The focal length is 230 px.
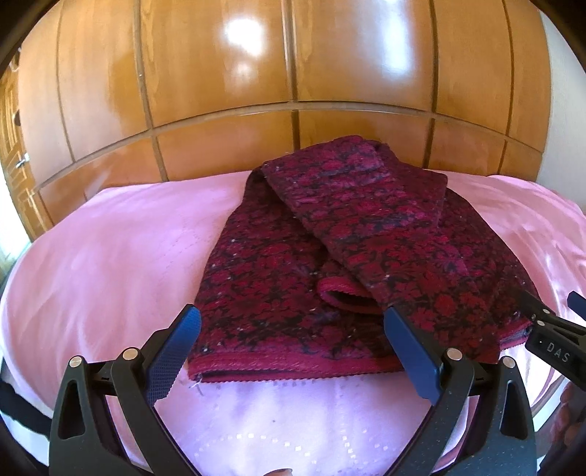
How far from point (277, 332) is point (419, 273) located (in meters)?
0.115

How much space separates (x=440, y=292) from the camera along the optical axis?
0.140 meters

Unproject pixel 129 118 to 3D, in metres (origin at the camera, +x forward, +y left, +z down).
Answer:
(0.423, 0.449, -0.345)

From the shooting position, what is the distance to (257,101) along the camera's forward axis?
0.447 m

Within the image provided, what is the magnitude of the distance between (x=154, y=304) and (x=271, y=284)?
0.136 meters

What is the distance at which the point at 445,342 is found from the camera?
0.360 ft

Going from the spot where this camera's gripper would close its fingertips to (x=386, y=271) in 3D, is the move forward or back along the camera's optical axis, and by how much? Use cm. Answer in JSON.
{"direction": "forward", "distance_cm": 2.6}

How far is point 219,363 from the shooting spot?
0.411 ft

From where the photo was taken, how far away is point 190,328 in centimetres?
9.1

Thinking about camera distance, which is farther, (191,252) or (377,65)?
(377,65)

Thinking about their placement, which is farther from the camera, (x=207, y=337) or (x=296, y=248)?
(x=296, y=248)

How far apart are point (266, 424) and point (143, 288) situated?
0.653 feet

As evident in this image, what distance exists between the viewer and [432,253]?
16.9 centimetres

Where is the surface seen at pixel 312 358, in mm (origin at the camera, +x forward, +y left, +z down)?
(133, -13, 75)

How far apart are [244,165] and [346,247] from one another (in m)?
0.446

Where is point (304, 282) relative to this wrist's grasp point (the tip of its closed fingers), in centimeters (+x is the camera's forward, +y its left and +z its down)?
(5.4, -1.1, -0.2)

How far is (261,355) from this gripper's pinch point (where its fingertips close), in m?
0.042

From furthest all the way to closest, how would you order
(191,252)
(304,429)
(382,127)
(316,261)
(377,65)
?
(382,127), (377,65), (191,252), (316,261), (304,429)

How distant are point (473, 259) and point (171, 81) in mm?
677

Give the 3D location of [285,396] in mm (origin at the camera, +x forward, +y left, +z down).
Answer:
(134, 5, 110)

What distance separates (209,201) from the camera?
1.190ft

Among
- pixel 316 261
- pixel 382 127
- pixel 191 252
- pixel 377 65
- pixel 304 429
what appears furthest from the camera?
pixel 382 127

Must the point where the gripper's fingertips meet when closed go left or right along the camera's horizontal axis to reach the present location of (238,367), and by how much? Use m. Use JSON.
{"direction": "left", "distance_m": 0.034}

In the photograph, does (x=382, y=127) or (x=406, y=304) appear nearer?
(x=406, y=304)

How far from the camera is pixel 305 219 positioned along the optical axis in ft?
0.760

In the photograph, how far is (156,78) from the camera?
1.217ft

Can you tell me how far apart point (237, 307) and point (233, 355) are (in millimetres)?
43
